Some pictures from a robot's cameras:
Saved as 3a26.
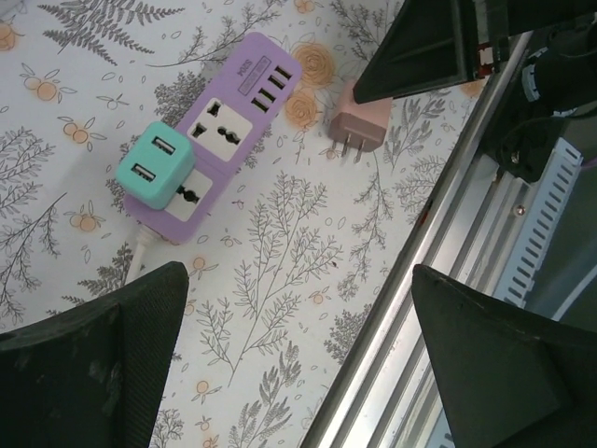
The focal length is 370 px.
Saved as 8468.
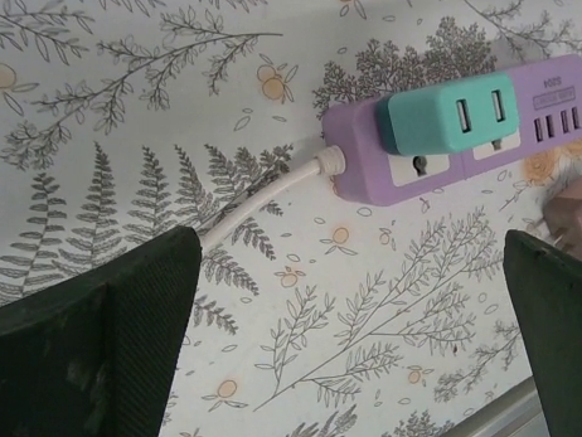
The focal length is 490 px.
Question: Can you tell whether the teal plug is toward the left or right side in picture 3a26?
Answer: left

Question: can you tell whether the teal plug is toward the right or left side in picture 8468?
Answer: right

